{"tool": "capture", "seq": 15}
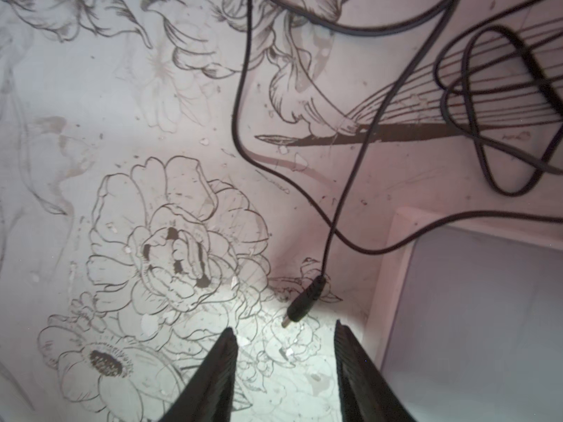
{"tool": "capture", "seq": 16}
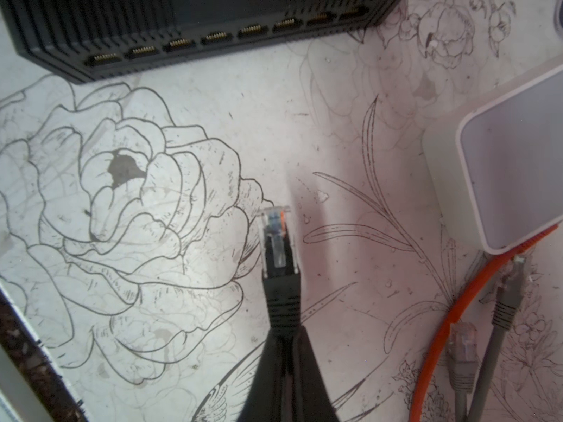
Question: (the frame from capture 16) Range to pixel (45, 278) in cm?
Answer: 11.4 cm

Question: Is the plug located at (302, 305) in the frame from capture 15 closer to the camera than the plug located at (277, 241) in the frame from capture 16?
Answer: No

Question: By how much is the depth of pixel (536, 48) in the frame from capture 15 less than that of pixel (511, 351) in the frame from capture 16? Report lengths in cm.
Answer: 7.5 cm

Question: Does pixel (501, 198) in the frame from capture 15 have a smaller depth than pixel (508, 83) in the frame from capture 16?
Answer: Yes

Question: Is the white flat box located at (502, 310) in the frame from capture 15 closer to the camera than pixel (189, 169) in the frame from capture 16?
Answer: Yes

